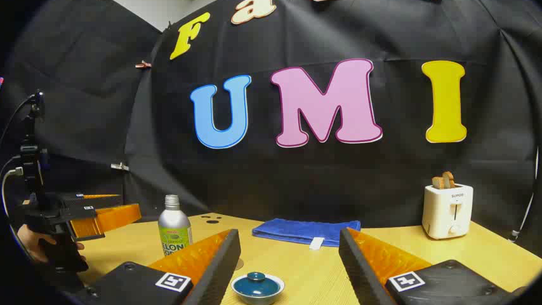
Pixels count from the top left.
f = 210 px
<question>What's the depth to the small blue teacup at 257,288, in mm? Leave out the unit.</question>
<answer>237</answer>
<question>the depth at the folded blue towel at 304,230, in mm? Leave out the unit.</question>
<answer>686</answer>
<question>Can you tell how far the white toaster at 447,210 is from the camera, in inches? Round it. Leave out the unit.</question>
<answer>14</answer>
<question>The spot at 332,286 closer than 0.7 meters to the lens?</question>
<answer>yes</answer>
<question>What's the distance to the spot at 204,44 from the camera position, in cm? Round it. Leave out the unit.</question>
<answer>102</answer>
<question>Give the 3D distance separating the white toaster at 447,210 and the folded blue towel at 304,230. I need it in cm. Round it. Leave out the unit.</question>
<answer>49</answer>
